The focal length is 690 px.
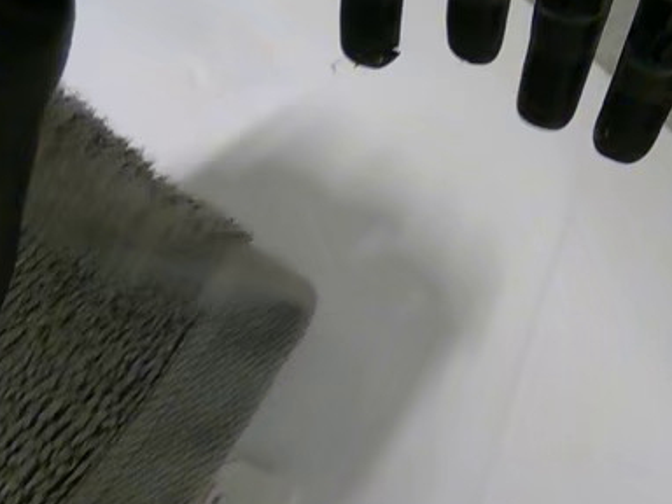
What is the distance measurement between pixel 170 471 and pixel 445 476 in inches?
3.13

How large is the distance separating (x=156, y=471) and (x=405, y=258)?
123 millimetres

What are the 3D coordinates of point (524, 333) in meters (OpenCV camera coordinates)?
(0.069, 0.030, 0.251)

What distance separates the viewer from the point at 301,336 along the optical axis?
0.622 ft

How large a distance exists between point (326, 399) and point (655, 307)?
21.3cm

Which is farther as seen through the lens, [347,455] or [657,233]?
[657,233]

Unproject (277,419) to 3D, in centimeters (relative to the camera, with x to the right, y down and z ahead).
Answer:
(-1.5, 4.2, 17.0)

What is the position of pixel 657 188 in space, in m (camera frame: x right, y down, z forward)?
(0.202, -0.040, 0.433)

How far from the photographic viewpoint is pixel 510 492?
0.20 metres

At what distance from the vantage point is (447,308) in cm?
23.4

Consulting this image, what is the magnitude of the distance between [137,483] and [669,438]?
0.706 feet

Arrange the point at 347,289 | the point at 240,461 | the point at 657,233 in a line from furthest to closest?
the point at 657,233 > the point at 347,289 > the point at 240,461

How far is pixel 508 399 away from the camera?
222 millimetres

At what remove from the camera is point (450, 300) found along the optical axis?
9.39 inches

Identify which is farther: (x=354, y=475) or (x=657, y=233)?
(x=657, y=233)

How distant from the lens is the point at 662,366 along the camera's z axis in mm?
295

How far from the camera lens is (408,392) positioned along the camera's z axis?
200mm

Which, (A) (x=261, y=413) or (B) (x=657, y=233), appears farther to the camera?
(B) (x=657, y=233)

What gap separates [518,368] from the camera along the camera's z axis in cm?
23.6

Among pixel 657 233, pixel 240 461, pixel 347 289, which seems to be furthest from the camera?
pixel 657 233

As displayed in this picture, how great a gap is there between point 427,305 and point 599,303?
0.348 ft

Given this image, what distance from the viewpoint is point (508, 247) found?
28.3 centimetres
